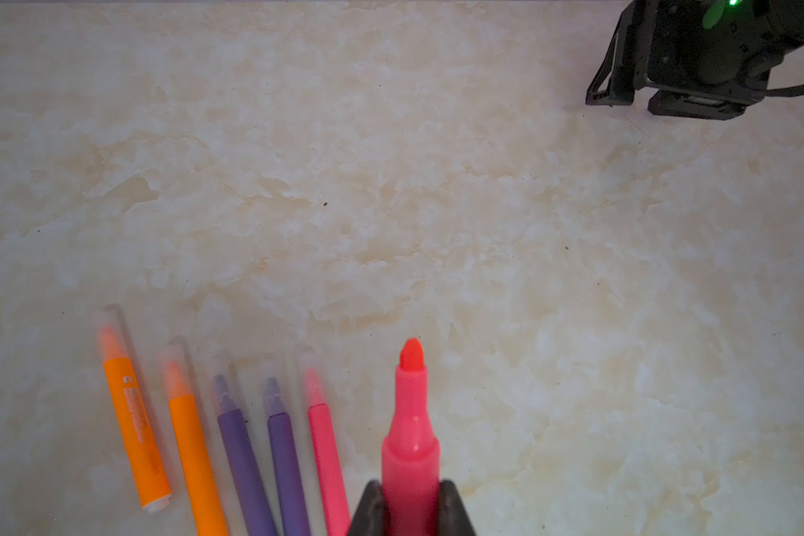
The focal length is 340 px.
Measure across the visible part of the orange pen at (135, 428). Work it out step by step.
Actual span ≈ 14.1 cm
Opposite edges: (102, 310), (159, 509)
Span in pixels = √((159 - 102)² + (509 - 310)²) = 207 px
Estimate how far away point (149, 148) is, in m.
0.300
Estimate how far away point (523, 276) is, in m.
0.293
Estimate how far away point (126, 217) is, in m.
0.277
